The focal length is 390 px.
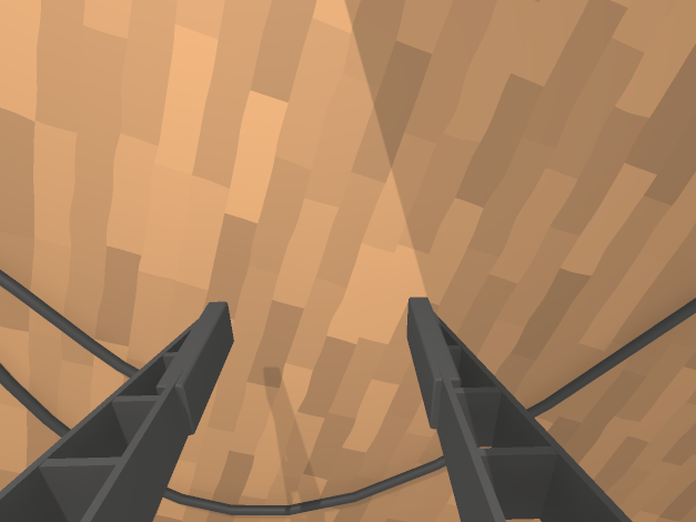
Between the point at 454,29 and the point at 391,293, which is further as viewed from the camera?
the point at 391,293

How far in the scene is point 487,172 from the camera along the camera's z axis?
14.5cm

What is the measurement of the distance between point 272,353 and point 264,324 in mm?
15

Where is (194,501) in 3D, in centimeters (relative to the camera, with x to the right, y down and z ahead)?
(-8.1, 12.8, 20.7)

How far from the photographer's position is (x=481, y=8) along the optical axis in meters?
0.125

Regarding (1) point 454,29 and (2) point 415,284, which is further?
(2) point 415,284

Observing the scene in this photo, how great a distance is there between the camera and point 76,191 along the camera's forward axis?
145mm

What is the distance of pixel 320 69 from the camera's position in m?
0.131

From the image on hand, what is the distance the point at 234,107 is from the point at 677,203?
171mm

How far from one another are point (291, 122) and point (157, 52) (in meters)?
0.048

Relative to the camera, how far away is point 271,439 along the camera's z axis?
7.69 inches

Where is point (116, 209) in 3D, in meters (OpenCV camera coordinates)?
(-0.088, -0.020, 0.148)

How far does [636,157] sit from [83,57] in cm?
19.6

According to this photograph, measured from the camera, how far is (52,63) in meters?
0.129

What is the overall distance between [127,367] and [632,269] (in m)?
0.221

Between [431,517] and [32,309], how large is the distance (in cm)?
22.5

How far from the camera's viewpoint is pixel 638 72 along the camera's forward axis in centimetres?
13.3

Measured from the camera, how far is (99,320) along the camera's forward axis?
167 millimetres

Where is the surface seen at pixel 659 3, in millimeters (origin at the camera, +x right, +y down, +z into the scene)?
(100, -82, 125)

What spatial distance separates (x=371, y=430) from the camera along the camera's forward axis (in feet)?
0.637
